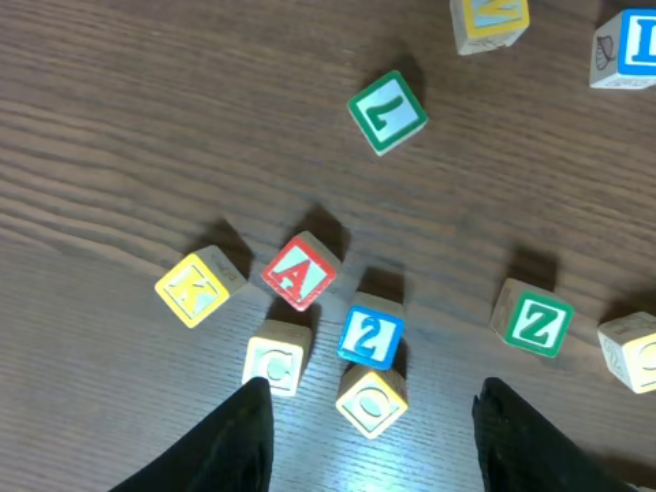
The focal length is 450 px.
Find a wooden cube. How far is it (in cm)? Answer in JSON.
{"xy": [638, 340], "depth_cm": 22.9}
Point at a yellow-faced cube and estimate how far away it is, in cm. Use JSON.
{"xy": [372, 397], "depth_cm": 23.8}
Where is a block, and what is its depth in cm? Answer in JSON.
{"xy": [638, 43], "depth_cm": 20.9}
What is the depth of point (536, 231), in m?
0.25
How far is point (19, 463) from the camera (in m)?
0.28
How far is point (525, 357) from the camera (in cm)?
26.3
